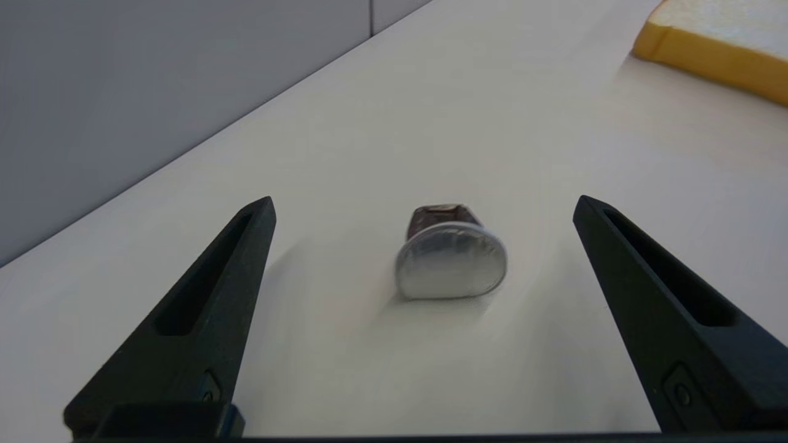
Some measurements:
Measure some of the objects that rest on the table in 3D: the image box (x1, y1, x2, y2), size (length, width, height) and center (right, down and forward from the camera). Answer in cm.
- brown coffee capsule: [395, 204, 507, 299], [3.5, 2.8, 3.6], [1.8, 1.0, 13.6] cm

